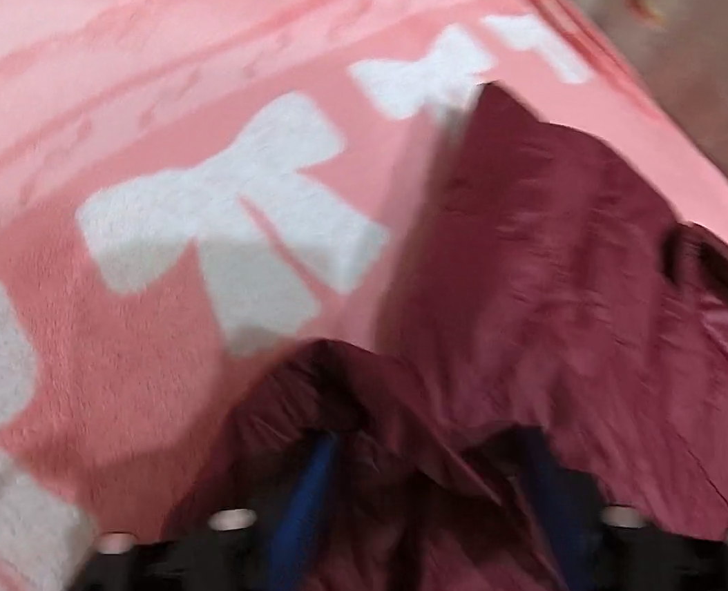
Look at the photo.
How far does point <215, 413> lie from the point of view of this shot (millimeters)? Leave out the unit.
123
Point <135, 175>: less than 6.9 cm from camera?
No
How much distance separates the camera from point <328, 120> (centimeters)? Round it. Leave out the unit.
18
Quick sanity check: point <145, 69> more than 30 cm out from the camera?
No
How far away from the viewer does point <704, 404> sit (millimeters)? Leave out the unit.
192
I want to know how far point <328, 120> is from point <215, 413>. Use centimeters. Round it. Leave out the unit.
13
